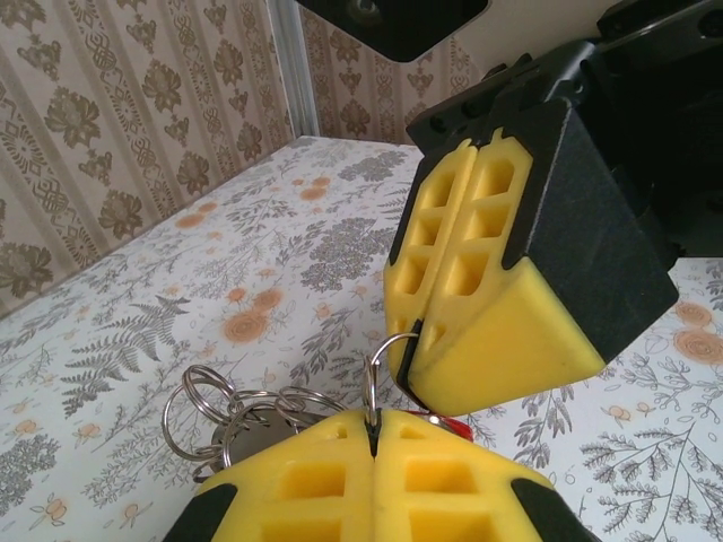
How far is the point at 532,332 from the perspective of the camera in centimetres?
8.8

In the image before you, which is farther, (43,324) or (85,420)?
(43,324)

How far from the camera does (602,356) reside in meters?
0.095

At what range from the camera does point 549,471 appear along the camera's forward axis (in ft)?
0.944

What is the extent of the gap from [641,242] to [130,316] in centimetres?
48.6

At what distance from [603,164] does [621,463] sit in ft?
0.888

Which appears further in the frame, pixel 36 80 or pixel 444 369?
pixel 36 80

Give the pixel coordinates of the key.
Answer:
(452, 424)

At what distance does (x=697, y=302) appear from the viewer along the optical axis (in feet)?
1.297

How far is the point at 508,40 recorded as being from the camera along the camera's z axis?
124 millimetres

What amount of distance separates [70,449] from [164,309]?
163 millimetres

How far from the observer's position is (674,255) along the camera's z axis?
0.117 meters

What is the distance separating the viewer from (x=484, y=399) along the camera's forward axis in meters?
0.099

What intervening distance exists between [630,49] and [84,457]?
0.410 m

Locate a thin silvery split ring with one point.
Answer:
(372,373)

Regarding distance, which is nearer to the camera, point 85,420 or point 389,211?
point 85,420

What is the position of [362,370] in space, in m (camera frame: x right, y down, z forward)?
(-0.003, 0.084, 0.373)

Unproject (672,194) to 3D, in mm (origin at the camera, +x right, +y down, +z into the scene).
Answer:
(78, -20, 111)

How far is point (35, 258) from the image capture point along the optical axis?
0.538 metres
